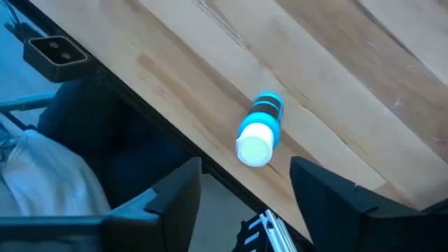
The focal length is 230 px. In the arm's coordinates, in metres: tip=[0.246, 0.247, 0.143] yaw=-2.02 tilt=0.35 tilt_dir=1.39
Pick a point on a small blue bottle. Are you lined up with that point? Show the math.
Small blue bottle: at (259, 131)
Going straight down, the gripper lands at: (286, 85)
Offset right in the image ≈ -0.008 m
Offset up in the image ≈ -0.012 m
Image right, in the arm's axes = (cos(yaw), sin(yaw)) = (cos(-2.02), sin(-2.02)) = (-0.434, -0.901)
Image up, in the arm's axes = (-sin(yaw), cos(yaw)) = (0.901, -0.434)
Move = offset right · image right + offset up · image up = -0.008 · (-0.434, -0.901) + (-0.012) · (0.901, -0.434) = (-0.007, 0.012) m
Target = tip + move = (0.246, 0.247) + (-0.007, 0.012) = (0.239, 0.259) m
Distance to move = √((-0.007)² + 0.012²) = 0.014 m
Lined up (within 0.02 m)? 0.014 < 0.02, so yes
